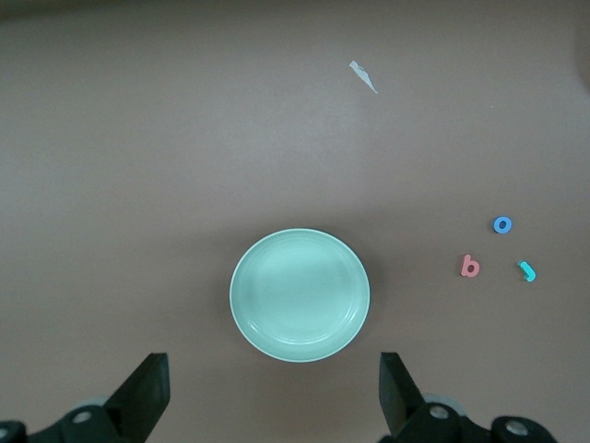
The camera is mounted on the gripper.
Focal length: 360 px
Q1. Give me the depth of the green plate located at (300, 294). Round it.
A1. 53 cm

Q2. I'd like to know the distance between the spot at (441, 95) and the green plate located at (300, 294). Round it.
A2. 34 cm

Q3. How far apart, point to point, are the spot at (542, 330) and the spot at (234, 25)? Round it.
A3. 63 cm

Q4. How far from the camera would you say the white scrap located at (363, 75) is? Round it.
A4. 48 cm

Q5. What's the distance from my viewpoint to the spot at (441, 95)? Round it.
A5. 49 cm

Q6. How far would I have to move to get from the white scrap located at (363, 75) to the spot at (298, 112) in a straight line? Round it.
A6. 10 cm

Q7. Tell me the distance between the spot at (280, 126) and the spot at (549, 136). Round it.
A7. 38 cm

